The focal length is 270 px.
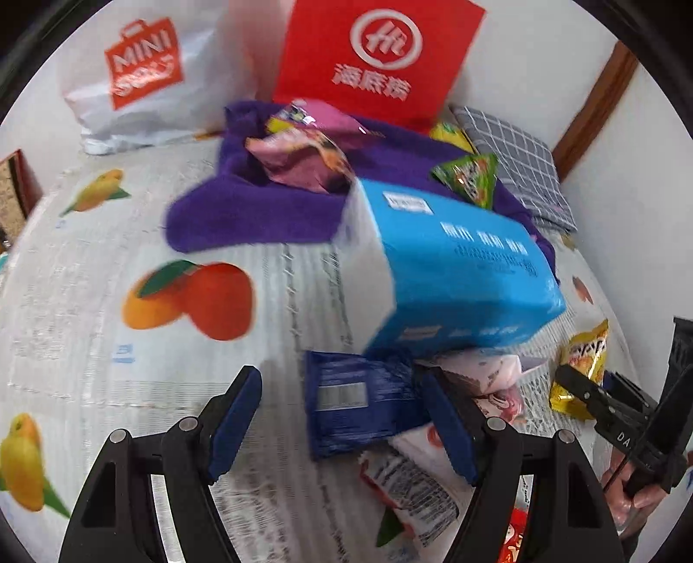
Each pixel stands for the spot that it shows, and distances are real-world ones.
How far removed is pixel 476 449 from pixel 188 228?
0.177 metres

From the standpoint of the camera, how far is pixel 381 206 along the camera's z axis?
127mm

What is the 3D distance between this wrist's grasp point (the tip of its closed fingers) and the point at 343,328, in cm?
2.8

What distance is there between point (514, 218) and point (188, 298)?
34.9 cm

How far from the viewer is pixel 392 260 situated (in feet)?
0.359

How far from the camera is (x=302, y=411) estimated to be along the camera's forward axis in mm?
120

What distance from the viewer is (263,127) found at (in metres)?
0.223

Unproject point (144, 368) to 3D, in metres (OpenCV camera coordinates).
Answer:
(-0.100, 0.035, 0.106)

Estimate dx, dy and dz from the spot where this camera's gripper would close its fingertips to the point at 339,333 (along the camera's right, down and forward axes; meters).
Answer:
(-0.001, -0.016, 0.018)

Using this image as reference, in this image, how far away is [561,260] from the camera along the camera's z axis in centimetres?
31.4

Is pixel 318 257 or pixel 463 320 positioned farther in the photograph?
pixel 318 257

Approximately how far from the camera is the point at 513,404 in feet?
0.358

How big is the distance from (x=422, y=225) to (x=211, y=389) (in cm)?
13.1

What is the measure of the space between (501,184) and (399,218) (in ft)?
0.943

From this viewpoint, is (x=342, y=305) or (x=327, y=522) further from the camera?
(x=342, y=305)

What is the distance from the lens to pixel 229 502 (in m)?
0.085

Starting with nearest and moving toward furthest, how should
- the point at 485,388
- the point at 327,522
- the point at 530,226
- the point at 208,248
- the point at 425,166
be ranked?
1. the point at 327,522
2. the point at 485,388
3. the point at 208,248
4. the point at 530,226
5. the point at 425,166

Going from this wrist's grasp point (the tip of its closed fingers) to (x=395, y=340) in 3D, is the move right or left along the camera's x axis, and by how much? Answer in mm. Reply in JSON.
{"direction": "right", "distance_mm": 25}

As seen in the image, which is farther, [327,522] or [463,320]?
[463,320]

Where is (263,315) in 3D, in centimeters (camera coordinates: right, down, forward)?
(-4.2, 0.8, 14.3)

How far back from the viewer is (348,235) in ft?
0.506

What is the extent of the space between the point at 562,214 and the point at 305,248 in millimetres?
535

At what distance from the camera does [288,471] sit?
0.332 feet

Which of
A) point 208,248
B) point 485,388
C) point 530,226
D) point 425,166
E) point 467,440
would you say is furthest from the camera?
point 425,166

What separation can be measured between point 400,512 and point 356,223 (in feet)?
0.485

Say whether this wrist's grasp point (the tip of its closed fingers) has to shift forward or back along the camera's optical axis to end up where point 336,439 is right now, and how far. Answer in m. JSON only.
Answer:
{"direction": "back", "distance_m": 0.029}

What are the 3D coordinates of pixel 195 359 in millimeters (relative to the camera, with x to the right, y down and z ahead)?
(-73, 29, 117)
